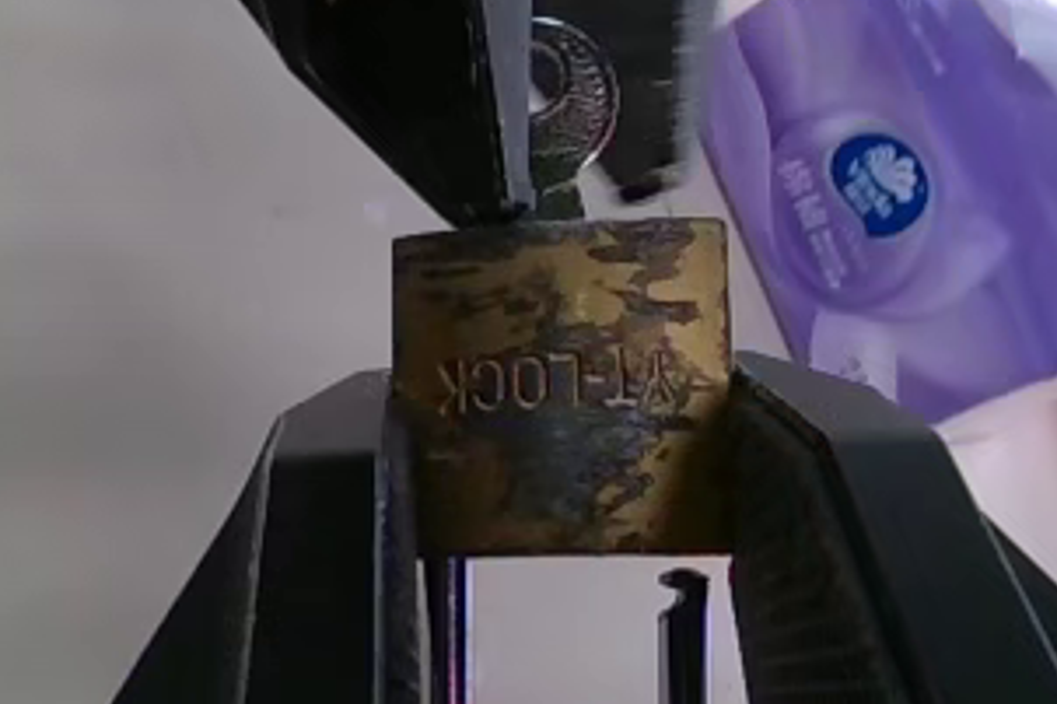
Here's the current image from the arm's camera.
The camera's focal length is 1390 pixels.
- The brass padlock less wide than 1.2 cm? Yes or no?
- no
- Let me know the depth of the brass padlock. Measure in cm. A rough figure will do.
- 10 cm
